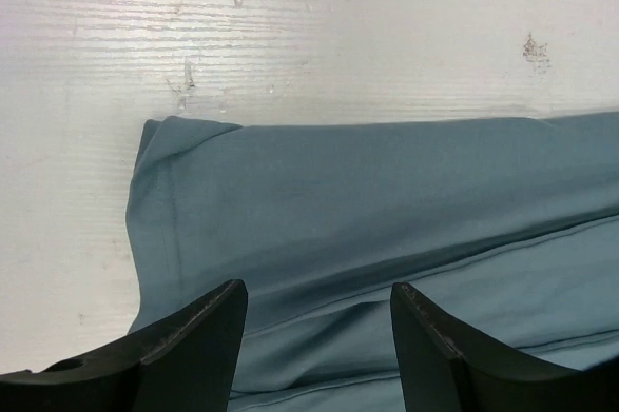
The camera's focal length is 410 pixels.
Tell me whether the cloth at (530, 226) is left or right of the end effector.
right
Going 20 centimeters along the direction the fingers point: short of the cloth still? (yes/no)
No
